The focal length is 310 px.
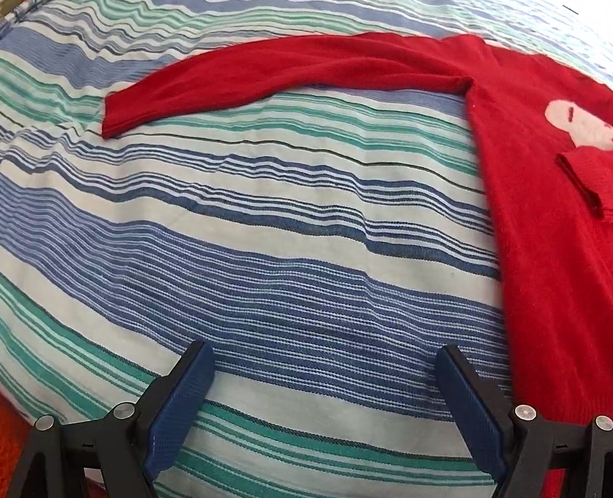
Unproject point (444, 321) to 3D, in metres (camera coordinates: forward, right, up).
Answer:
(0.115, 0.056, -0.029)

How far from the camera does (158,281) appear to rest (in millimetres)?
122

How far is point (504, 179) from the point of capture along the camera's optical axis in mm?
155

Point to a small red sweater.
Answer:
(593, 252)

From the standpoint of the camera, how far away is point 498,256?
0.131 metres

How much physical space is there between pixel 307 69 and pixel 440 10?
14.06 inches

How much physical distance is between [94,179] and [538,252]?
0.268 m

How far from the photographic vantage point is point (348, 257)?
132 mm

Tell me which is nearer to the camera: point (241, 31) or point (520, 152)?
point (520, 152)

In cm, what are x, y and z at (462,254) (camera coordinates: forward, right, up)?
(13.3, 7.3, -0.2)

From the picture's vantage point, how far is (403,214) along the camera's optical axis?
14.6 cm

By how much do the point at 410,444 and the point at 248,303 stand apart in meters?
0.081

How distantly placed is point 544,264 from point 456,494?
0.115 m

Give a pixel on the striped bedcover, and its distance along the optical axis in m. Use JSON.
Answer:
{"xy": [246, 242], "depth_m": 0.136}

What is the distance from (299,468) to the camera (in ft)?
0.273

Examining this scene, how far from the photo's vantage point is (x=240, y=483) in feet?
0.258

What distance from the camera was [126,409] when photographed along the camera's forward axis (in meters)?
0.066

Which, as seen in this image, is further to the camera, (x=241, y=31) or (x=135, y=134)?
(x=241, y=31)
